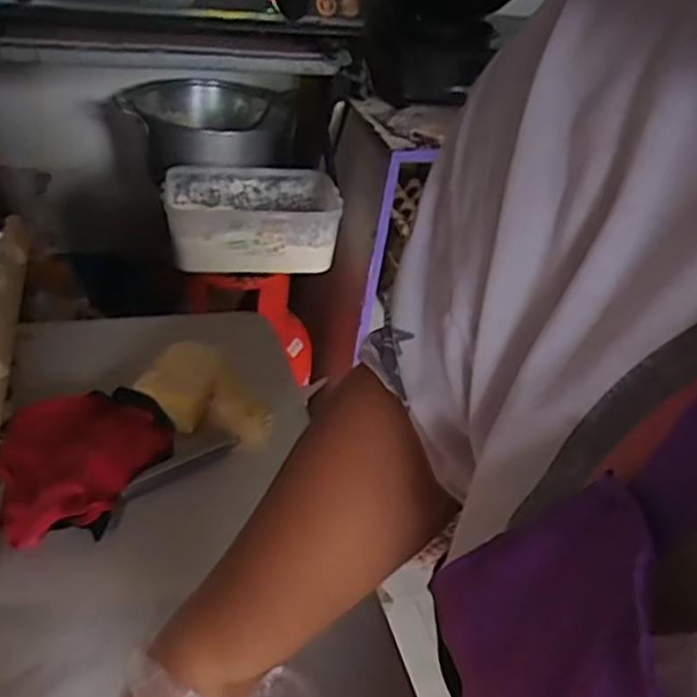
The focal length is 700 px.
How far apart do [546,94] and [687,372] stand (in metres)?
0.094

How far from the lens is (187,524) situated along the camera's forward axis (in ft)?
1.838

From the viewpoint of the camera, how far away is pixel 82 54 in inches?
43.57

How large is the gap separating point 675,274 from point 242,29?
111.2cm

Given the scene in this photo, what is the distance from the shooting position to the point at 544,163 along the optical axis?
22.3cm

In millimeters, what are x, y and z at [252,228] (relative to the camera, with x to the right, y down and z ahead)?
(-162, -199, 1175)

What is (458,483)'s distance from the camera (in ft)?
1.140

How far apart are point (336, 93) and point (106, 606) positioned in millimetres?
1065

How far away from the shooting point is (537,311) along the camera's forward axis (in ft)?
0.783

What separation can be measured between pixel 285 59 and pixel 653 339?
1.121m

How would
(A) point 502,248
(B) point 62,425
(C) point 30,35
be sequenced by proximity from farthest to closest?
(C) point 30,35, (B) point 62,425, (A) point 502,248

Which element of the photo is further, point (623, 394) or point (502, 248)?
point (502, 248)

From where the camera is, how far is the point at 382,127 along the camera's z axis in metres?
1.202

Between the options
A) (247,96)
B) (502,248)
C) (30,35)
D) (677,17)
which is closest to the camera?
(677,17)

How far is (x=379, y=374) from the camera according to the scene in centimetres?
37.9

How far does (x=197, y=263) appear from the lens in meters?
1.202

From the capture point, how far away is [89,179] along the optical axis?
166.2cm

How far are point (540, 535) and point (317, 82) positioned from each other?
4.068ft

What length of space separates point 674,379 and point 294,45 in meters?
1.146

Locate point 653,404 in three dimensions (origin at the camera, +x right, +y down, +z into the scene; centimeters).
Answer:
(8.6, 1.6, 19.9)

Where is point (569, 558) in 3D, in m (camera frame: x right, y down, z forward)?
(0.061, 0.059, 0.192)

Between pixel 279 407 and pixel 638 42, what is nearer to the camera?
pixel 638 42

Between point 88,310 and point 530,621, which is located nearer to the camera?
point 530,621
